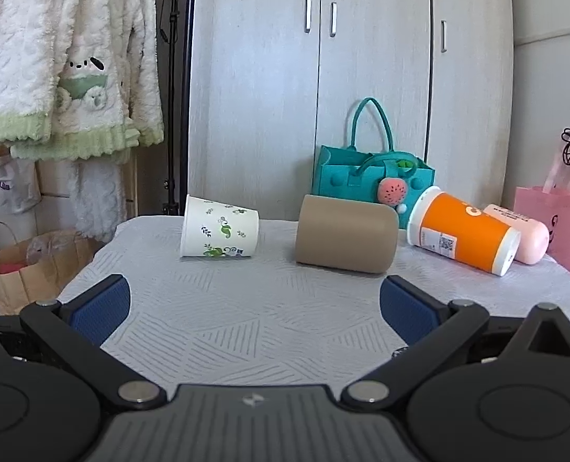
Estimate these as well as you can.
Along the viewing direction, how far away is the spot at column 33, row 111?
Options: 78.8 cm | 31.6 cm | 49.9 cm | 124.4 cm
49.9 cm
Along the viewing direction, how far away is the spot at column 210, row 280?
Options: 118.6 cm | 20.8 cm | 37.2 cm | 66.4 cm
37.2 cm
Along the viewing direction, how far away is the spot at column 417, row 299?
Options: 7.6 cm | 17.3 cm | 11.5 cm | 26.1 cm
11.5 cm
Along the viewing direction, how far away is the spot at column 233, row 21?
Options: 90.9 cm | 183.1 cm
90.9 cm
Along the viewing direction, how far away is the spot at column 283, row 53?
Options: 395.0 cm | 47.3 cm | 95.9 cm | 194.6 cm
95.9 cm
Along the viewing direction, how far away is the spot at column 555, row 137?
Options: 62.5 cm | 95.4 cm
95.4 cm
